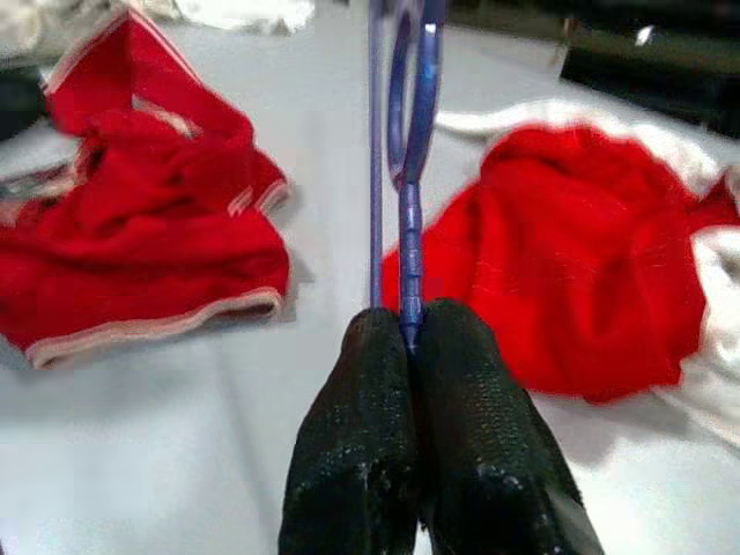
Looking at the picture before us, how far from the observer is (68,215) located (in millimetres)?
277

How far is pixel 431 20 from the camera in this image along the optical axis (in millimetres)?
90

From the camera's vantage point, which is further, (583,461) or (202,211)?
(202,211)

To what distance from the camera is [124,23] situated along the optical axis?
398 mm

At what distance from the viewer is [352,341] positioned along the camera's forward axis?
3.20 inches

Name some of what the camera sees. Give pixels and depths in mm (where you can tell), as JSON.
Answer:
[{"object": "purple plastic hanger", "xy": [409, 231]}, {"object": "crumpled red garment", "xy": [579, 278], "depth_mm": 244}]

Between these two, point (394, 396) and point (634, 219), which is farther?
point (634, 219)

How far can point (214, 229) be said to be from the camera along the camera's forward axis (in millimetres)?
280

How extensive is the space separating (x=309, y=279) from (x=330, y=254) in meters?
0.03

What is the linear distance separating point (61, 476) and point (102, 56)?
37.5 centimetres

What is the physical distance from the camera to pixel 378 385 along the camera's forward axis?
67 millimetres

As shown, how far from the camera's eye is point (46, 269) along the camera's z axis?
0.845 feet

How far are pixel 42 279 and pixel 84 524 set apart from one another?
13.4 cm

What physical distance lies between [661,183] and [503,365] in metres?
0.34

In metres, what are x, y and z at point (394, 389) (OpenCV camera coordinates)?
(0.004, 0.017, 0.068)

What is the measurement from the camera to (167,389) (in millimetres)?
237

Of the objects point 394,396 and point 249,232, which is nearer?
point 394,396

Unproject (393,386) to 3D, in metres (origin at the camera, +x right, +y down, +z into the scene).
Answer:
(0.004, 0.016, 0.068)
